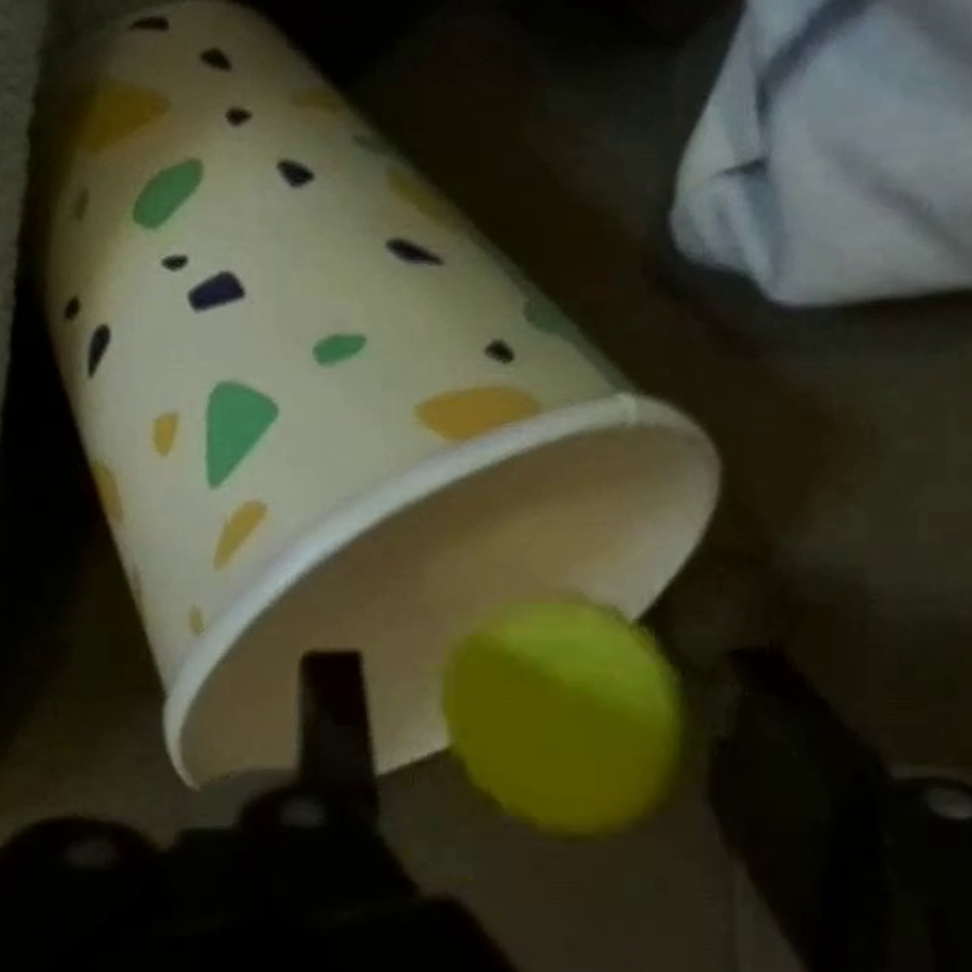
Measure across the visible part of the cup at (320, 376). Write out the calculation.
Real size ≈ 7.0 cm
Edge pixels: (129, 581), (466, 221)
Apparent size = √((466 − 129)² + (581 − 221)²) = 493 px
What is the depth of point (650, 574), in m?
0.214
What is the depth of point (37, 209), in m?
0.218
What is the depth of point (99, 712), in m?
0.274
